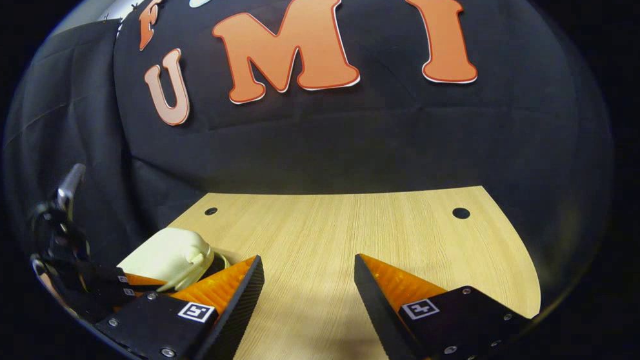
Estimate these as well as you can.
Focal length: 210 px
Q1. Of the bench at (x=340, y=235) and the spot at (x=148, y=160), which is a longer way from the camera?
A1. spot at (x=148, y=160)

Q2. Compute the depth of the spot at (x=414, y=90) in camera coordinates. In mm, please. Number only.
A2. 422

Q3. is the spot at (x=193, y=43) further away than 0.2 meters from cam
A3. Yes.

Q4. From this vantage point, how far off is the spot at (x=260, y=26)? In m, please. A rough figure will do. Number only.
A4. 0.38

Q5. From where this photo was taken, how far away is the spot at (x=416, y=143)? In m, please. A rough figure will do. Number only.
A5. 0.51

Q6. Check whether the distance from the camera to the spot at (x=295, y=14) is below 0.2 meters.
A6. No.

